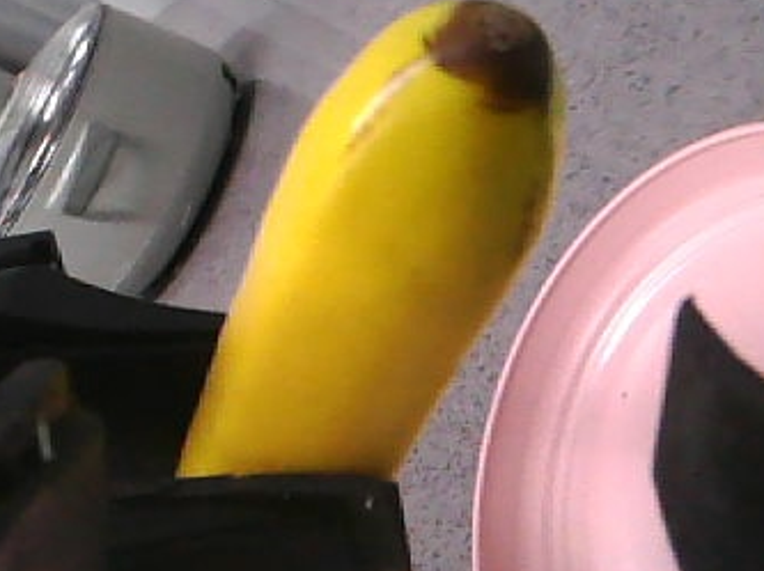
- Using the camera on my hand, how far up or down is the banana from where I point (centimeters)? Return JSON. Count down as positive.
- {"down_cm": -0.7}
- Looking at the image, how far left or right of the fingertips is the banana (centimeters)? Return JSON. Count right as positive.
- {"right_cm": 0.5}
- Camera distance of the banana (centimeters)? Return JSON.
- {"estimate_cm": 15.4}
